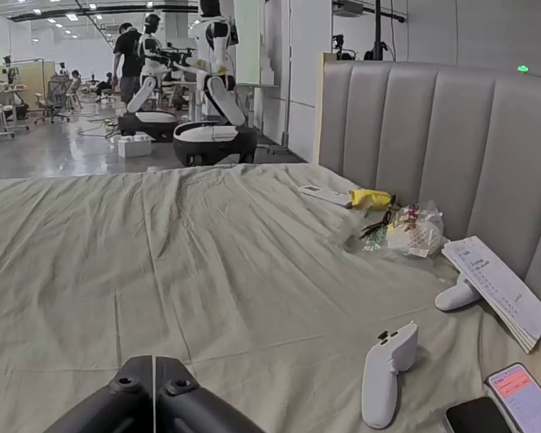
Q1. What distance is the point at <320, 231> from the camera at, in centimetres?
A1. It's 68.4cm away.

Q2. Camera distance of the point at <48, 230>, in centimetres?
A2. Somewhere near 55.3cm.

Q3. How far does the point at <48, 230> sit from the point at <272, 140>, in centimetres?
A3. About 369.8cm, straight-line.

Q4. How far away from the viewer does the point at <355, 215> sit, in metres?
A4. Close to 0.772m.

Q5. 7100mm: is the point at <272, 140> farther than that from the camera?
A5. Nope.

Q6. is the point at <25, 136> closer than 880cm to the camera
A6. Yep.

